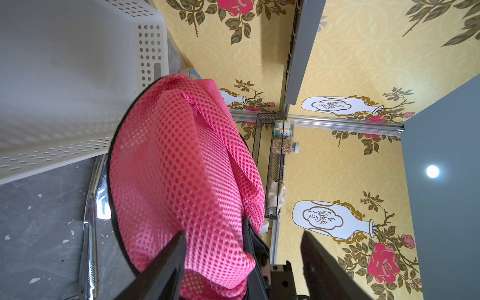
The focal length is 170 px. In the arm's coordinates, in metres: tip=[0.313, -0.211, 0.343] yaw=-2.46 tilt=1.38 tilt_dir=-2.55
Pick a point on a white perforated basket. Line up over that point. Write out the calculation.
White perforated basket: at (84, 53)
Spot straight below the gripper: (163, 224)
Gap right in the image: about 0.221 m (measured parallel to the ground, though from here the point appears left of the landing spot)
Gap up in the image: about 0.069 m
Image right, in the arm's axes = (cos(yaw), sin(yaw)) = (cos(-2.46), sin(-2.46)) = (-0.777, -0.630)
Image up, in the arm's axes = (-sin(yaw), cos(yaw)) = (0.630, -0.777)
Move = gap right * image right + gap up * image up = 0.221 * (-0.777, -0.630) + 0.069 * (0.630, -0.777) = (-0.128, -0.193) m
Goal = tip + move = (0.313, -0.211) + (-0.128, -0.193) = (0.185, -0.404) m
Distance to move = sqrt((-0.128)^2 + (-0.193)^2) = 0.232 m
Lined up to begin with (within 0.02 m)? 0.232 >= 0.02, so no
